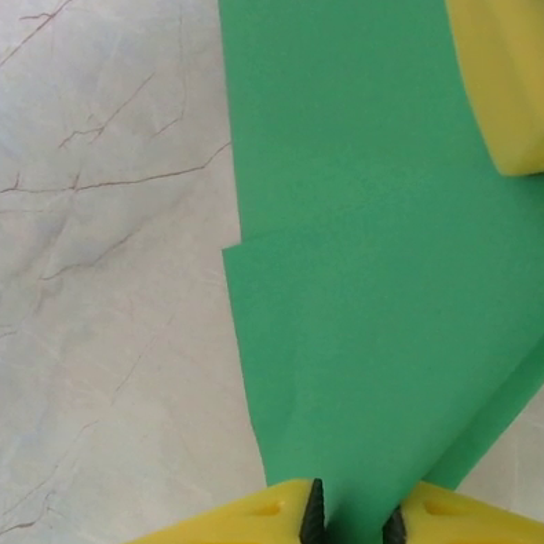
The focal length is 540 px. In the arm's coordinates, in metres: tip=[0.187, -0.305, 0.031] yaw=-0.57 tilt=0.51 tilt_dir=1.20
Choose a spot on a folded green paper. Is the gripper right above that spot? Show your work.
Folded green paper: at (383, 316)
Going straight down, the gripper lands at: (352, 506)
Gap right in the image ≈ 0.006 m
Gap up in the image ≈ 0.033 m
Image right, in the arm's axes = (cos(yaw), sin(yaw)) = (cos(-0.57), sin(-0.57)) = (0.842, -0.540)
Image up, in the arm's axes = (-sin(yaw), cos(yaw)) = (0.540, 0.842)
Move = gap right × image right + gap up × image up = 0.006 × (0.842, -0.540) + 0.033 × (0.540, 0.842) = (0.023, 0.025) m
Goal = tip + move = (0.187, -0.305) + (0.023, 0.025) = (0.210, -0.280) m
Length of the move = √(0.023² + 0.025²) = 0.034 m
Lined up (within 0.02 m)? 0.034 ≥ 0.02, so no
